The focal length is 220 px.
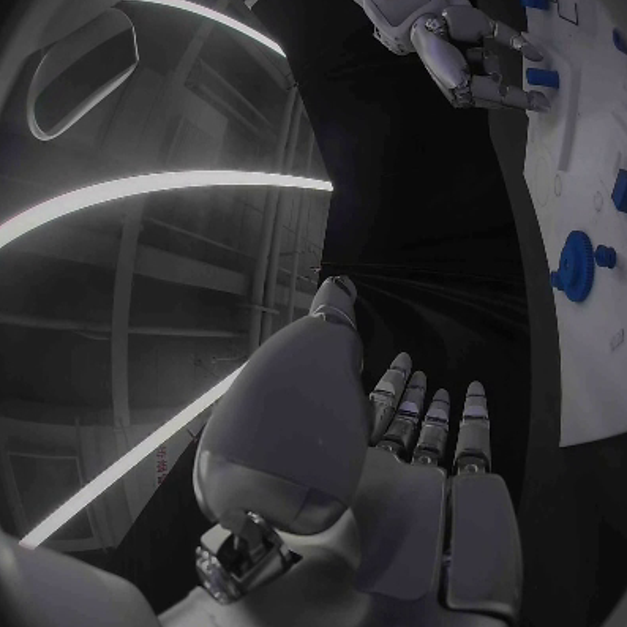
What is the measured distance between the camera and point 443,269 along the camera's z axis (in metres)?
1.000

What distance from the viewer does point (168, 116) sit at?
4.701 ft

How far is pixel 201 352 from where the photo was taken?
2087mm

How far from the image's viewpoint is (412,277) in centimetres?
110.9

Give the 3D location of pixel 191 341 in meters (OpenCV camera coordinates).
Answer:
(-1.249, 0.226, 2.015)

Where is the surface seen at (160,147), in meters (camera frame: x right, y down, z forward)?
(-1.423, -1.199, 1.473)

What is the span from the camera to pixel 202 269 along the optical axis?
5.999 feet

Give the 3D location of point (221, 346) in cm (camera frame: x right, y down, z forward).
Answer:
(-100.2, 28.4, 223.3)

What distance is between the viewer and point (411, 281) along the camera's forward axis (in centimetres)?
110.6

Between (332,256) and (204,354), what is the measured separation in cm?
156.5

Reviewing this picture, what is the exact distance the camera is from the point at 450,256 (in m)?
0.965

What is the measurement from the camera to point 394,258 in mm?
1210

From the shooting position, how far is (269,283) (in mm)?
2151
